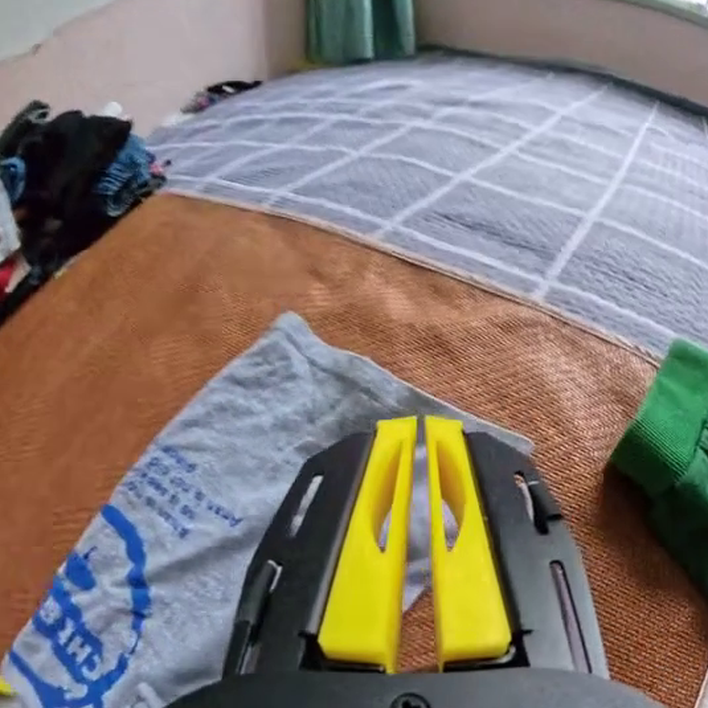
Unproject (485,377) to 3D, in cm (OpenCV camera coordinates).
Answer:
(11.1, 1.8, 30.5)

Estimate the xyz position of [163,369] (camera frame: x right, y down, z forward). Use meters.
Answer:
(-0.205, 0.010, 0.383)

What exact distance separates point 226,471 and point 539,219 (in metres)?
0.481

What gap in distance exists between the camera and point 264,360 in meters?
0.362

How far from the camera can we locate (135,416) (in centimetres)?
35.0

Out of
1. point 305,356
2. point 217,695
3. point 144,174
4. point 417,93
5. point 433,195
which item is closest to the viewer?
point 217,695

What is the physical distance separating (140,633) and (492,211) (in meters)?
0.601

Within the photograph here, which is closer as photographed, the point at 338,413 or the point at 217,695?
the point at 217,695

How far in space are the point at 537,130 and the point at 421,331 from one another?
0.689 meters

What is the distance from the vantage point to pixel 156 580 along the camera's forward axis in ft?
0.773

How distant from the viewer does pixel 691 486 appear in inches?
6.22

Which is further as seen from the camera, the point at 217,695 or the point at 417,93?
the point at 417,93

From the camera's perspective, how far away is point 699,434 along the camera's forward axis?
176 mm

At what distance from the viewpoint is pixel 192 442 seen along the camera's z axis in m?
0.315

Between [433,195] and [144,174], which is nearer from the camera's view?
[433,195]

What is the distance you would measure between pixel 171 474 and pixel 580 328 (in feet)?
1.305

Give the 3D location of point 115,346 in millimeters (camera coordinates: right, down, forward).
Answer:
(-298, -22, 428)

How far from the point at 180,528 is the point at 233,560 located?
2.14 inches

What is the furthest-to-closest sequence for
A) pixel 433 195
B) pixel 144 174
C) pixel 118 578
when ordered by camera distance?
pixel 144 174, pixel 433 195, pixel 118 578

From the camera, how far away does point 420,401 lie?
299mm

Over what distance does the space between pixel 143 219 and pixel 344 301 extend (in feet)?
1.682

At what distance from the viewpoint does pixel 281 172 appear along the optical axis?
648mm

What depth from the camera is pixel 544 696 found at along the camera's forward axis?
3.3 centimetres
